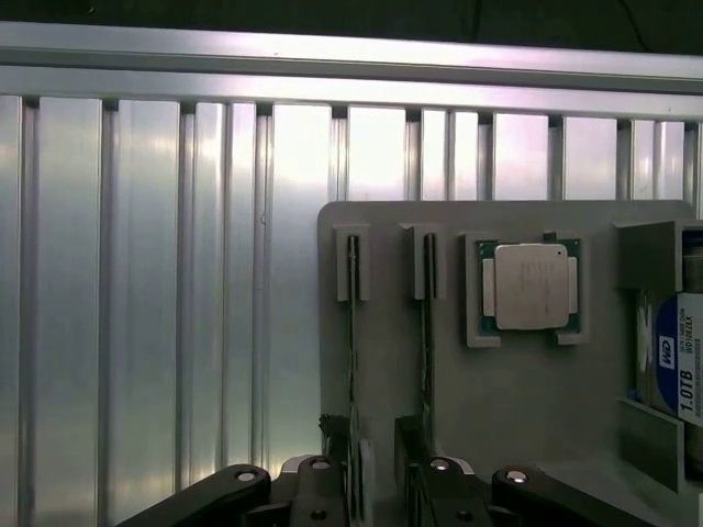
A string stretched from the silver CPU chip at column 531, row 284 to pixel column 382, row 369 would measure 3.4 inches.
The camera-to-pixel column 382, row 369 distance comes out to 8.7 inches.
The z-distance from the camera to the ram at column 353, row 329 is 8.2 inches.
